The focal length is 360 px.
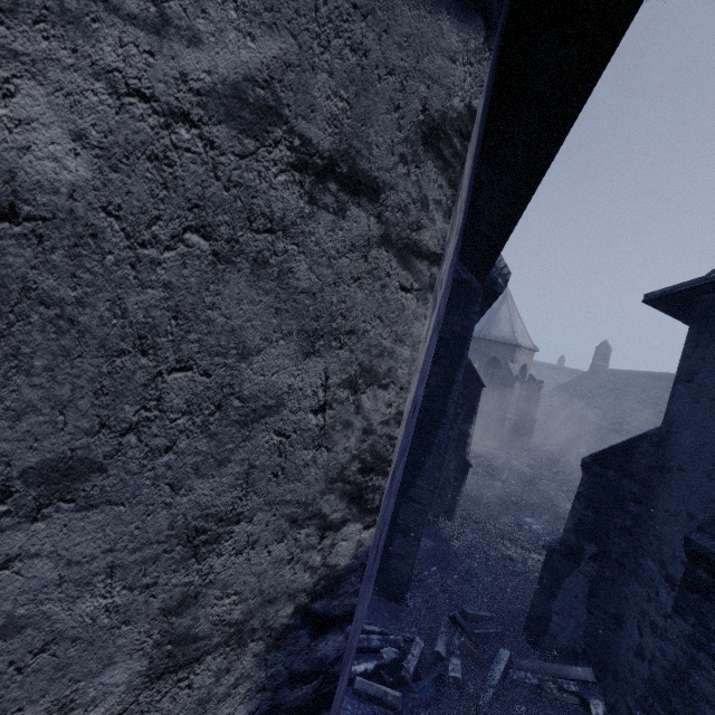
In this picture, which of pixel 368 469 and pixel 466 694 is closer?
pixel 368 469

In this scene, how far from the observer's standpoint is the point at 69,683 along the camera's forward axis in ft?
3.43

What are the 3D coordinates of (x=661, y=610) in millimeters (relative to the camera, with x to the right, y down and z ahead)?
(4471, 3716, 5250)

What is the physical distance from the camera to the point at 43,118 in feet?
2.67

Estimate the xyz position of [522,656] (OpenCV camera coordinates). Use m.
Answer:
(3.08, 5.58, 6.68)

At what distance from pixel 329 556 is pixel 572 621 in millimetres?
7592

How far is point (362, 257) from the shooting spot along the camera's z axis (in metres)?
1.37

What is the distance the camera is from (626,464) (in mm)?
6305

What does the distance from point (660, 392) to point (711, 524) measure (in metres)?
36.6

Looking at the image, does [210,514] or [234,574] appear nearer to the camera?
[210,514]

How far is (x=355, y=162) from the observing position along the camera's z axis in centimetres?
128

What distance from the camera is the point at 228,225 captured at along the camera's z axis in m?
1.07

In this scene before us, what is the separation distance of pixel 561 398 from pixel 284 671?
5189 cm

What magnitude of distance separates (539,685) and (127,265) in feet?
27.4

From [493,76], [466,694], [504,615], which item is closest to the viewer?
[493,76]

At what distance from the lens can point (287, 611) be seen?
1.46 metres

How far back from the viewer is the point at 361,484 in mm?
1567

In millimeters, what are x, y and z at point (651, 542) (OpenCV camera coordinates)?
(4783, 3004, 5809)

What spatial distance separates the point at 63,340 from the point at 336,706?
2724mm

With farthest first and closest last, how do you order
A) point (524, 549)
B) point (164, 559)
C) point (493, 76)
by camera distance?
point (524, 549) > point (493, 76) > point (164, 559)

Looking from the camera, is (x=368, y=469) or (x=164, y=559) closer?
(x=164, y=559)

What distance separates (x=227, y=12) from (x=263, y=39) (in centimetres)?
10

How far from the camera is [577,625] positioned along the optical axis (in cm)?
651
